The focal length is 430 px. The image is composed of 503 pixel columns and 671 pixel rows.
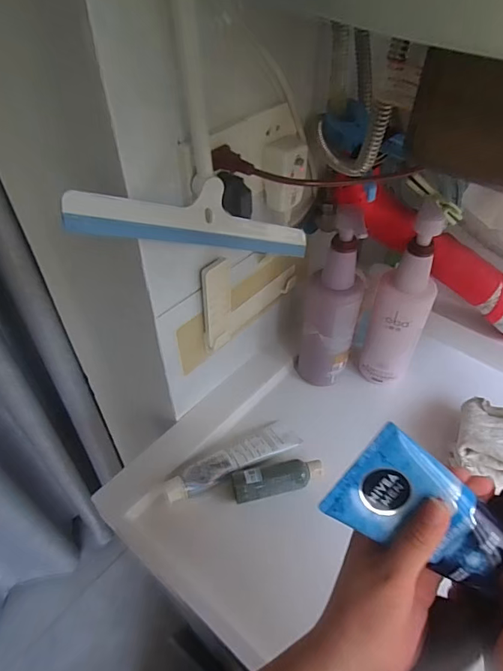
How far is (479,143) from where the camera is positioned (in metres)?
0.266

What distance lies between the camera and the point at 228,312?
56.0 centimetres

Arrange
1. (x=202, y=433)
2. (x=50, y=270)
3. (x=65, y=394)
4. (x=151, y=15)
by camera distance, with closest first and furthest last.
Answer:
(x=151, y=15) < (x=202, y=433) < (x=50, y=270) < (x=65, y=394)

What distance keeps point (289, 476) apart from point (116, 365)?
1.362 feet

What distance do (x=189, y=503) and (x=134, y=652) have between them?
0.860 metres

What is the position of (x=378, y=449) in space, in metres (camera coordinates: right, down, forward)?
(0.081, 0.073, 0.275)

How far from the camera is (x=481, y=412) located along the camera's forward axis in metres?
0.587

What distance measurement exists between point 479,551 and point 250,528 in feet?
0.982

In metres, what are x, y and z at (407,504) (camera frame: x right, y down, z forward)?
(0.100, 0.108, 0.276)

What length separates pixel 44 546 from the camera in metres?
1.110

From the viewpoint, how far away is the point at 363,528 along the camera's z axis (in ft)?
0.927

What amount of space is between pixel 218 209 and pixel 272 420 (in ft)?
1.111

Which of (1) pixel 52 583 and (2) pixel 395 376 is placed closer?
(2) pixel 395 376

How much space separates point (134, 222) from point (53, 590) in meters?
1.116

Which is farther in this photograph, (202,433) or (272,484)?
(202,433)

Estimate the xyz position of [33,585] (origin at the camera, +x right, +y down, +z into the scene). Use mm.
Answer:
(-552, 634, 1096)

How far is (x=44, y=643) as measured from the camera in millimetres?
1038

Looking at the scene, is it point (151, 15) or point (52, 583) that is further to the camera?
point (52, 583)

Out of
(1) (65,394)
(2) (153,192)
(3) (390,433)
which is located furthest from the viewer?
(1) (65,394)

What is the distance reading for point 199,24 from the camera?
0.335 meters

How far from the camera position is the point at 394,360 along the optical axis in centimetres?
64.6

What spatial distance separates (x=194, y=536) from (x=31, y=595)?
0.848 meters

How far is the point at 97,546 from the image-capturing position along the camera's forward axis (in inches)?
46.17
